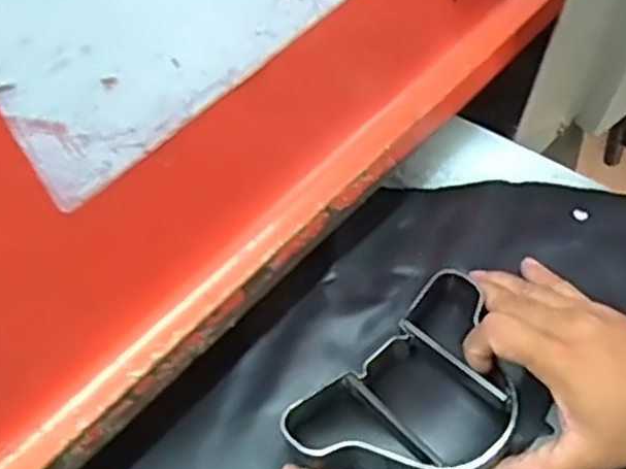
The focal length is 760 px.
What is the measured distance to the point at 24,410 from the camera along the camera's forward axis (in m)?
0.41

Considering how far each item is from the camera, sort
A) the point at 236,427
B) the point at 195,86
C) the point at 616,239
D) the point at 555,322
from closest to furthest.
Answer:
the point at 195,86, the point at 555,322, the point at 236,427, the point at 616,239

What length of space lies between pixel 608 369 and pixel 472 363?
73 millimetres

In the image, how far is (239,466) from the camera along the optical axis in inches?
17.23

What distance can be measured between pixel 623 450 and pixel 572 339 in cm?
6.1

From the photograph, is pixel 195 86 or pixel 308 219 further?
pixel 308 219

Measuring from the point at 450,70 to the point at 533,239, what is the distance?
132mm

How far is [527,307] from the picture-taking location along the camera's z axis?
1.448 feet

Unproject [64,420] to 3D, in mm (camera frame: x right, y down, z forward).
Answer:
(-126, 94, 391)

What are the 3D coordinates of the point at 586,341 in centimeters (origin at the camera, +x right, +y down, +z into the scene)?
(14.3, 5.6, 39.2)

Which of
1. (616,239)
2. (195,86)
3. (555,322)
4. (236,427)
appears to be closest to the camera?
(195,86)

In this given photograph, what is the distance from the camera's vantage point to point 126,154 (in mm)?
356

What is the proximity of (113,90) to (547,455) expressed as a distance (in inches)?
10.95

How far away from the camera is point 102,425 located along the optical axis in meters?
0.40

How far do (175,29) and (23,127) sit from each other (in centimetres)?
8.1

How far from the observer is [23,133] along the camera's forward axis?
31.1cm

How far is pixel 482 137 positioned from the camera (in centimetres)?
58.3

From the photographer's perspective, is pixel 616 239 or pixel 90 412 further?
pixel 616 239

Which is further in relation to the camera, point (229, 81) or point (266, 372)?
point (266, 372)

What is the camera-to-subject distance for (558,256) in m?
0.50

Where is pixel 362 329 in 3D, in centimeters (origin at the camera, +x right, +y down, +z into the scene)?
(3.1, 6.0, 48.0)

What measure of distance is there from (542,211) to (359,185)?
0.450 feet

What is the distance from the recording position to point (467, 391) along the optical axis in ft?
1.44
